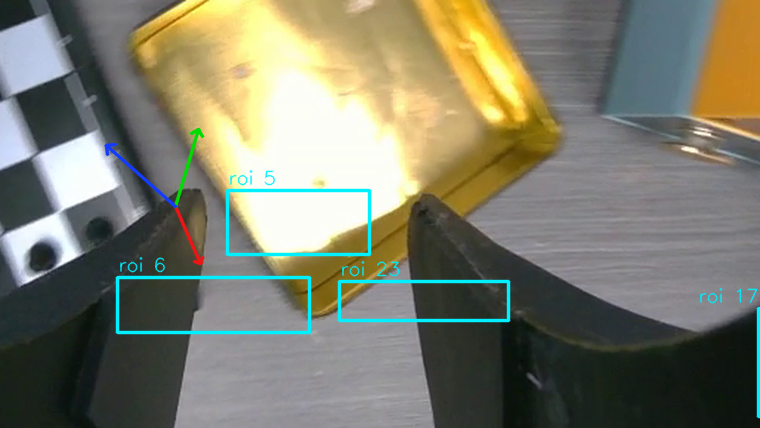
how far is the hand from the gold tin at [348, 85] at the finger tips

~8.9 in

